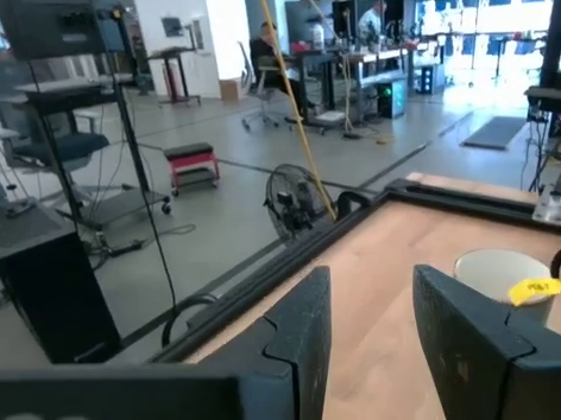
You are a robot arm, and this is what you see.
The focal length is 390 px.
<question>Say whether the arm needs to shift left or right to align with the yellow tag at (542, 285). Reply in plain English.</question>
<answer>For alignment with the yellow tag at (542, 285), the direction of travel is right.</answer>
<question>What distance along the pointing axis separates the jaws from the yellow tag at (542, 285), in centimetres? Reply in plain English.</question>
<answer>Only counting the approach direction, the yellow tag at (542, 285) is forward of the fingertip plane by 20.6 cm.</answer>
